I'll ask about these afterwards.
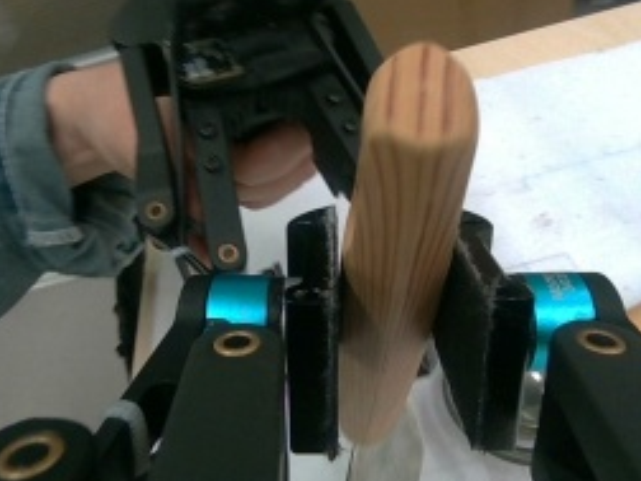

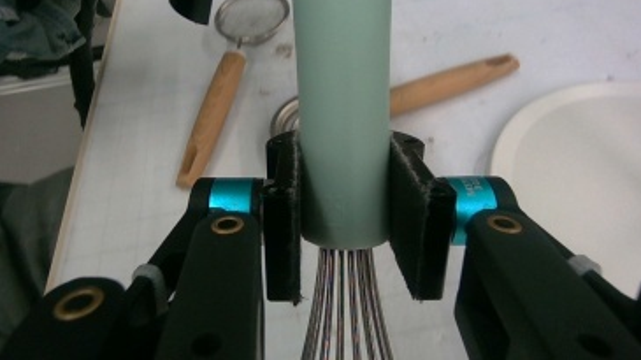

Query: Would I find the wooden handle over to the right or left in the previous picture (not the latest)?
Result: right
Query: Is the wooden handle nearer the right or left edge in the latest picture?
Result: left
